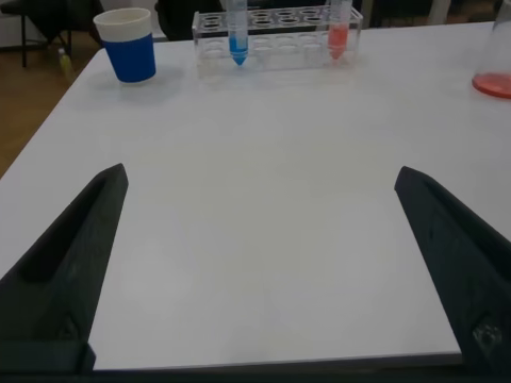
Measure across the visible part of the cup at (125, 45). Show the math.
Real size ≈ 6.5 cm
Endpoints: (104, 47), (152, 43)
Size in pixels = √((152 − 104)² + (47 − 43)²) = 48 px
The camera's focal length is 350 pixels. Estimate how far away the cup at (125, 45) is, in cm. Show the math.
Distance from the camera = focal length × real size / size in pixels = 350 × 6.5 / 48 = 47.4 cm
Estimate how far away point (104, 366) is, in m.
0.215
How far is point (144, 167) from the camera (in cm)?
36.2
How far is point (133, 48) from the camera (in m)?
0.466
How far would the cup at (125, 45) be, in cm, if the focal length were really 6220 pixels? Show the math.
Distance from the camera = focal length × real size / size in pixels = 6220 × 6.5 / 48 = 842.3 cm
